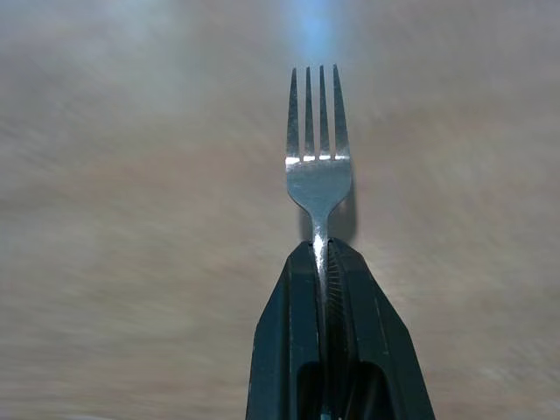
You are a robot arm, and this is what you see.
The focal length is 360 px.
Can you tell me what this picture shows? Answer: A dark gripper is holding a shiny metal fork with its tines pointing away, above a blurry brownish surface.
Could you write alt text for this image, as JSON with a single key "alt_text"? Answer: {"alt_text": "A silver four-tined fork held between the dark jaws of a gripper over a blurred brownish surface."}
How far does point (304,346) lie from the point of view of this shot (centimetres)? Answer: About 6.6 cm
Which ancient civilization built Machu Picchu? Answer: The Inca
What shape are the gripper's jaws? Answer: Tapered, narrowing toward the tips
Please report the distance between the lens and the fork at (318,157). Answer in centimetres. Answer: About 12.2 cm
